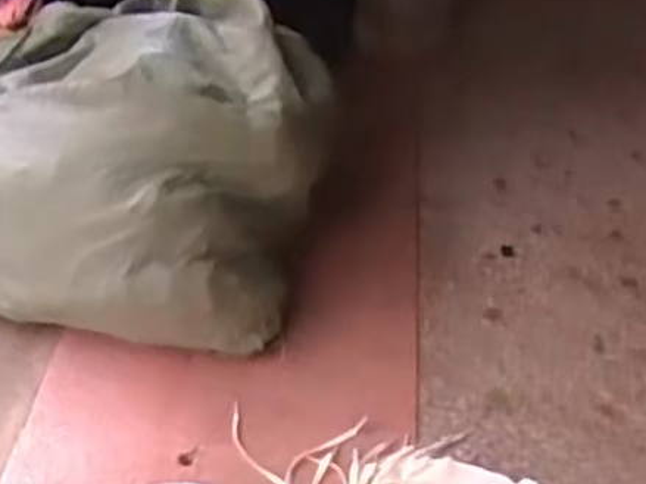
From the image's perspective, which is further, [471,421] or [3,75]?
[3,75]

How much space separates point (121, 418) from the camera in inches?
47.03

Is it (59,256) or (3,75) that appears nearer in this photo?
(59,256)

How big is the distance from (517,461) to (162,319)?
0.492 metres

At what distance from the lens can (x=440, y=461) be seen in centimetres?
109.2

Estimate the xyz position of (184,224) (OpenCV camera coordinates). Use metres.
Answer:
(-0.177, -0.023, 1.184)

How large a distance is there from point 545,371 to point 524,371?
2.8 centimetres

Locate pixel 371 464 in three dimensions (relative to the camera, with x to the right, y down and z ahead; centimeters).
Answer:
(5.9, 27.0, 112.3)

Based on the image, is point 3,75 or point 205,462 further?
point 3,75

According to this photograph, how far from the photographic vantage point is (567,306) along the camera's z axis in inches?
54.61

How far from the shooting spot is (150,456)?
115.5cm

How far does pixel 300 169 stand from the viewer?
128.3 cm

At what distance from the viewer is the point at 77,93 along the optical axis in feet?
3.882

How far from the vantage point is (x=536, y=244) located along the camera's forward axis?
1.498 meters

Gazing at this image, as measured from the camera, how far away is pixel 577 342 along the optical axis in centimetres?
133.7

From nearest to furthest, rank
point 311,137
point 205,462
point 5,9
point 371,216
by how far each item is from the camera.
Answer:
point 205,462
point 311,137
point 371,216
point 5,9

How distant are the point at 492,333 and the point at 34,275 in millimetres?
636

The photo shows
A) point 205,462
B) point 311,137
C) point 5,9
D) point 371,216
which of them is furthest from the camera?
point 5,9

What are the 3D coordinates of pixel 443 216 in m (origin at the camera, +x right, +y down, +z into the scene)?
(0.198, -0.041, 1.516)

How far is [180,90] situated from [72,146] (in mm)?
159

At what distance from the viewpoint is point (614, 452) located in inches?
45.97

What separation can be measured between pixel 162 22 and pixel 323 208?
343 mm

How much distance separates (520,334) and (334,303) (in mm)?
271
